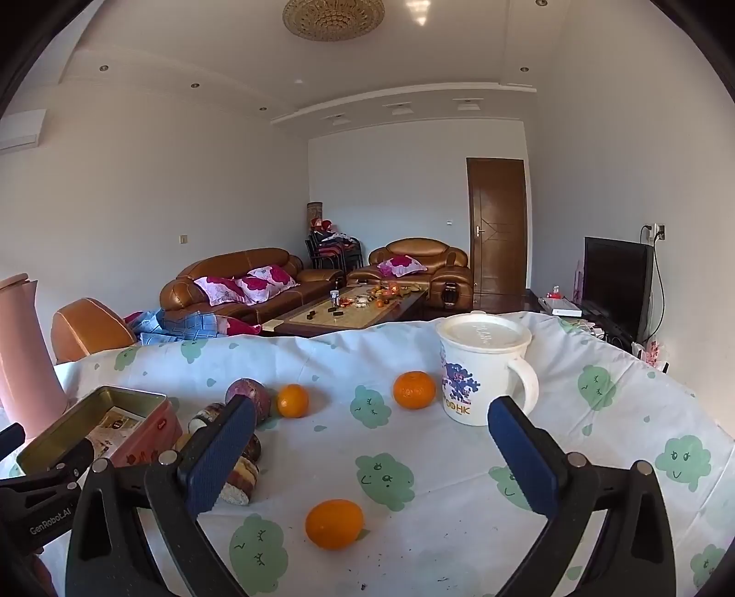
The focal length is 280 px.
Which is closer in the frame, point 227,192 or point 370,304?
point 370,304

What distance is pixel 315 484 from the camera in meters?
0.203

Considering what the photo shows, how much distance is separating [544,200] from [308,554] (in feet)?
12.872

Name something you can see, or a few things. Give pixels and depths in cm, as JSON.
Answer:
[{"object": "white lidded mug", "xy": [483, 372], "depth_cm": 24.1}]

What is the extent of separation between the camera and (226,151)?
2.706 meters

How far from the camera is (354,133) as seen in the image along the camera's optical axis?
13.041ft

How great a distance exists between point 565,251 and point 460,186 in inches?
79.59

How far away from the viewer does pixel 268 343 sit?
361mm

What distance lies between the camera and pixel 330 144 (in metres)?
4.135

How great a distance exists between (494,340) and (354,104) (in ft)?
13.296

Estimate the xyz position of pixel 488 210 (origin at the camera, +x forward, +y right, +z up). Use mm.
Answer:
(3795, 1774, 1597)

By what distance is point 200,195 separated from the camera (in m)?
2.504

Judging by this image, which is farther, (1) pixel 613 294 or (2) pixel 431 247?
(2) pixel 431 247

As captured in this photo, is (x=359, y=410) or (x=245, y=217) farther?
(x=245, y=217)

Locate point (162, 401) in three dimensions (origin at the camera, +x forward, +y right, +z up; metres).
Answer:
(0.250, -0.241, -0.099)

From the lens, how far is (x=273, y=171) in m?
3.578

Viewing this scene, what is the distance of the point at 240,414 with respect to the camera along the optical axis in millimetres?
86

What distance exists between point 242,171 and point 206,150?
65.4 centimetres
